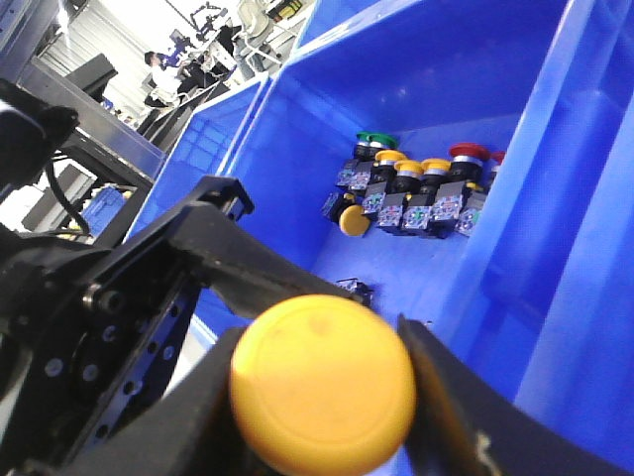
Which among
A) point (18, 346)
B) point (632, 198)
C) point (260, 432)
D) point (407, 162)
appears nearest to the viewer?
point (260, 432)

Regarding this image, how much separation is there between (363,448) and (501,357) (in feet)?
0.499

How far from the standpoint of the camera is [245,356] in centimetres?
9.5

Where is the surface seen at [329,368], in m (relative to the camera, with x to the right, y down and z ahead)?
(0.003, 0.027, 0.094)

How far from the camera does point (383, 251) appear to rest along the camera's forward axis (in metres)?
0.540

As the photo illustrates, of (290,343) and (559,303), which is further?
(559,303)

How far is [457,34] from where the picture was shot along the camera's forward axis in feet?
1.303

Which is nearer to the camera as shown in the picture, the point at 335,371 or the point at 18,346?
the point at 335,371

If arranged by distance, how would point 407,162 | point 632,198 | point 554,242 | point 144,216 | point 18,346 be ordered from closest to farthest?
point 18,346 → point 632,198 → point 554,242 → point 407,162 → point 144,216

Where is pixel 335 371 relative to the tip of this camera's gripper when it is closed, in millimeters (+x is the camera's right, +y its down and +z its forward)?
(1, -4, -22)

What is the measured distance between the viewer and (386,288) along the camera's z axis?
508mm

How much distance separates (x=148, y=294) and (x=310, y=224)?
462mm

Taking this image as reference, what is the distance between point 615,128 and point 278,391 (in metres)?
0.213

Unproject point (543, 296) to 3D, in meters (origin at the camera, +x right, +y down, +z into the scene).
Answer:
(0.103, 0.031, 0.221)

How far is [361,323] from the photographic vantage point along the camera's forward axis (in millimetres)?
101

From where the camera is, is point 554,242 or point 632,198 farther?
point 554,242

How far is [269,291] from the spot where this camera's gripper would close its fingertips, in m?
0.045

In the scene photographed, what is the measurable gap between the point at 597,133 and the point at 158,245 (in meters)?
0.198

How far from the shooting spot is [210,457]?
3.13 inches

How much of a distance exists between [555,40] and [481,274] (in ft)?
0.393

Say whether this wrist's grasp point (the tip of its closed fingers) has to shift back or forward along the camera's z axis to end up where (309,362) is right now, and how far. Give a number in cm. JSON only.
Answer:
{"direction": "back", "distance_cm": 2.2}

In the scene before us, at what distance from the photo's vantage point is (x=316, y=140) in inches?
24.65

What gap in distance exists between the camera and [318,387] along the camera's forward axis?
0.301 ft

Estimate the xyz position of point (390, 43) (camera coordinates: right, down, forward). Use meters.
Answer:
(0.070, -0.168, 0.450)

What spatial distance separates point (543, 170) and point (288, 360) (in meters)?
0.169

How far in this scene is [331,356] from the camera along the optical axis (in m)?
0.096

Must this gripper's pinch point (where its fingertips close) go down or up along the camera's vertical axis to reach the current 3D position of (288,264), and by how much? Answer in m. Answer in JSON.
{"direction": "up", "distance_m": 0.020}
